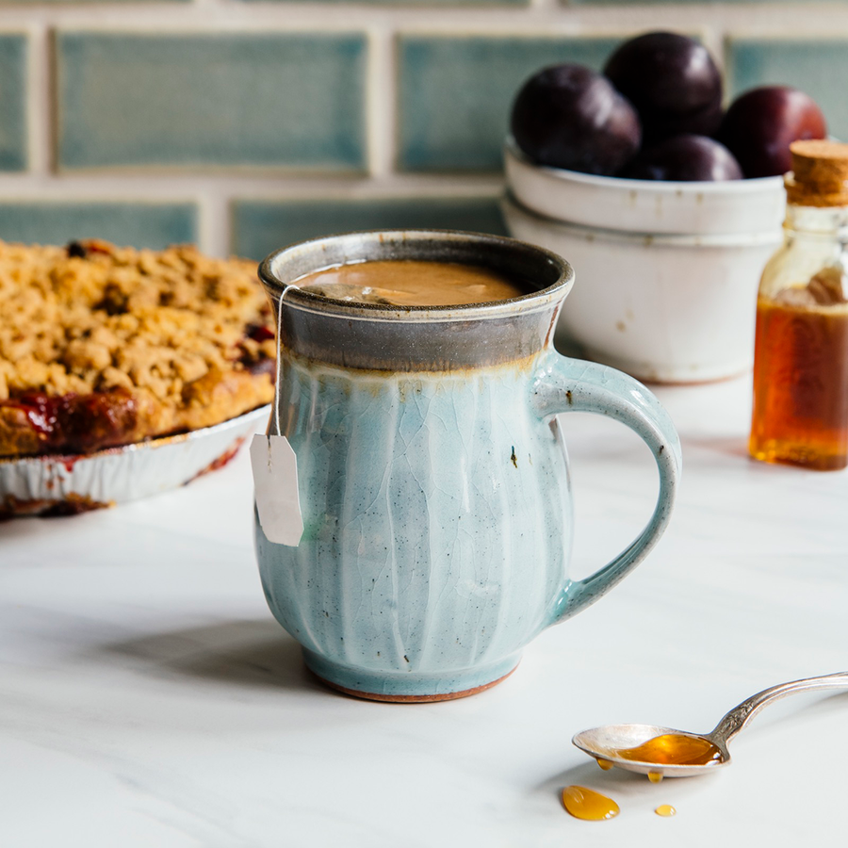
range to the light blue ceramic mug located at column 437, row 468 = 17.7 in.
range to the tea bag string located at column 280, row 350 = 18.6 in.
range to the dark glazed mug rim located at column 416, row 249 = 20.0 in.
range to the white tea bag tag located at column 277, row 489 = 18.1 in.
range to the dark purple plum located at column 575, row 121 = 27.3 in.
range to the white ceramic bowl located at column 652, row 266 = 27.7 in.
